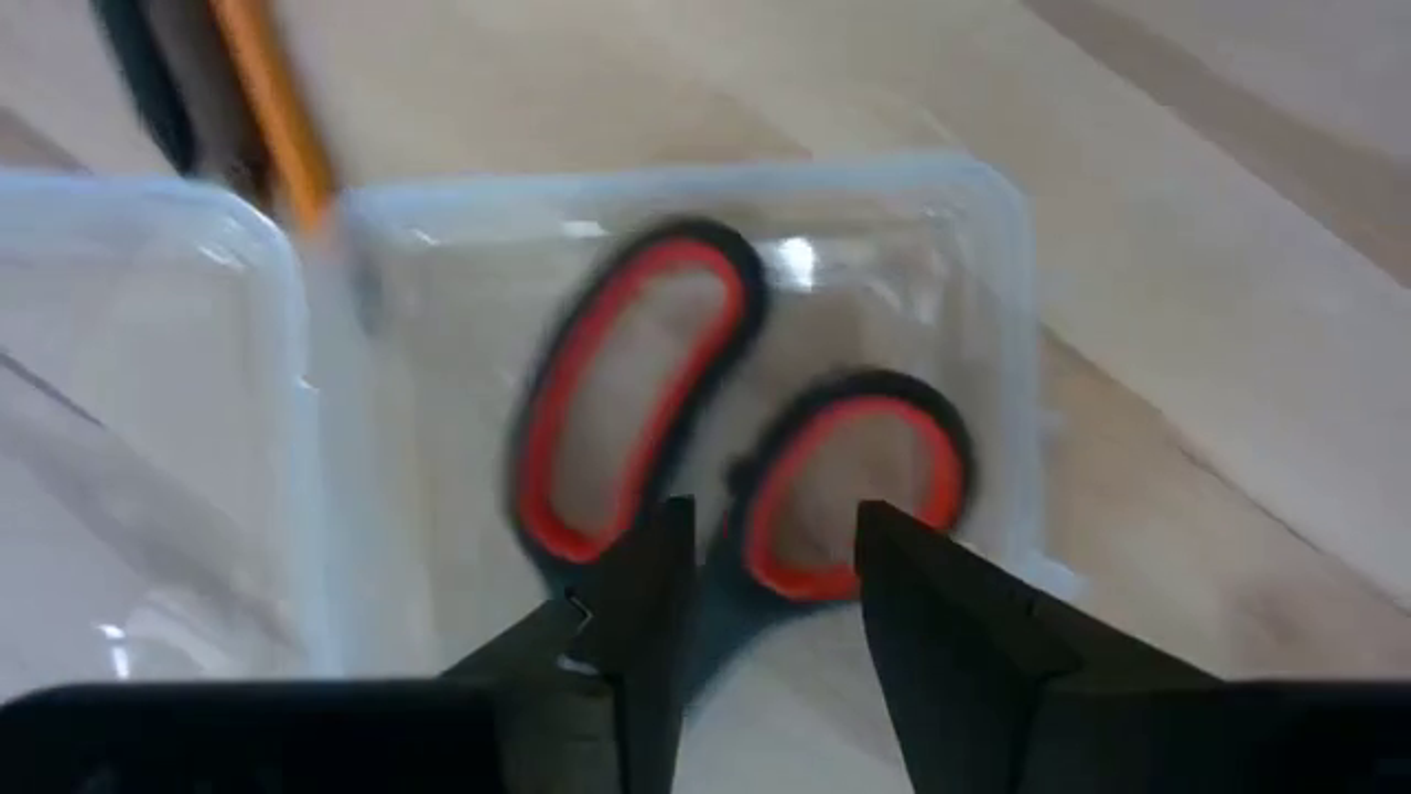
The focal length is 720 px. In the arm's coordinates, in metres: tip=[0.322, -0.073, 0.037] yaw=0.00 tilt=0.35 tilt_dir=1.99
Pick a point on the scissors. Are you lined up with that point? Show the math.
Scissors: pixel (761, 592)
Where the gripper would land: (787, 497)
Offset right in the image ~ -0.005 m
Offset up in the image ~ -0.019 m
Image right, in the arm's axes = (cos(yaw), sin(yaw)) = (cos(0.00), sin(0.00)) = (1.000, 0.000)
Image up, in the arm's axes = (-sin(yaw), cos(yaw)) = (0.000, 1.000)
Move = offset right * image right + offset up * image up = -0.005 * (1.000, 0.000) + (-0.019) * (0.000, 1.000) = (-0.005, -0.019) m
Goal = tip + move = (0.322, -0.073) + (-0.005, -0.019) = (0.317, -0.092) m
Distance to move = sqrt((-0.005)**2 + (-0.019)**2) = 0.01965 m
Lined up (within 0.02 m)? 0.01965 < 0.02, so yes
